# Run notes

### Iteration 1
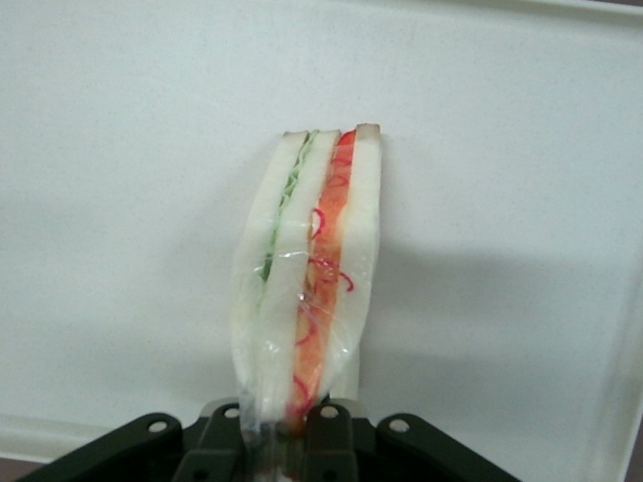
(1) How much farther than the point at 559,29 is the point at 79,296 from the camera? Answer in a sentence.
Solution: Depth difference is 3.2 cm.

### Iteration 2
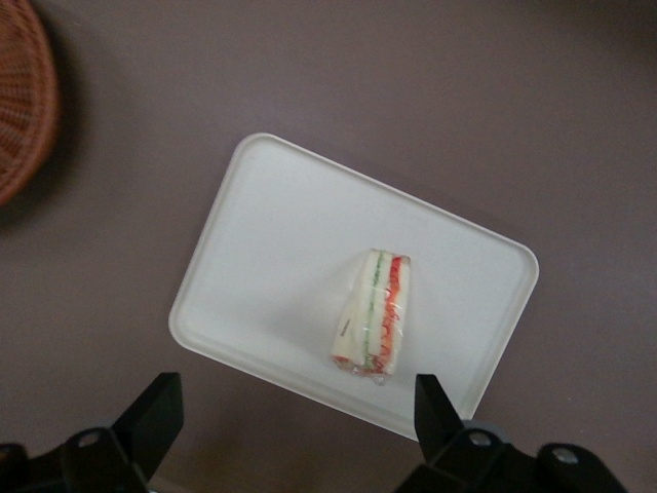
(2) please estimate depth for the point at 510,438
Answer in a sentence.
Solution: It's roughly 48.2 cm from the lens.
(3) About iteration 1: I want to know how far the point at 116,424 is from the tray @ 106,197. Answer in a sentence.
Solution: It's about 12.8 cm.
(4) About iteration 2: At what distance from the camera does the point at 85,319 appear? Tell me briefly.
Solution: Looks like 46.7 cm.
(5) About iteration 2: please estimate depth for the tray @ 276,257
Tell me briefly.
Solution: Roughly 46.1 cm from the viewpoint.
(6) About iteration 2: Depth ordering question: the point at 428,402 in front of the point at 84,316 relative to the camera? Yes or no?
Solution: Yes
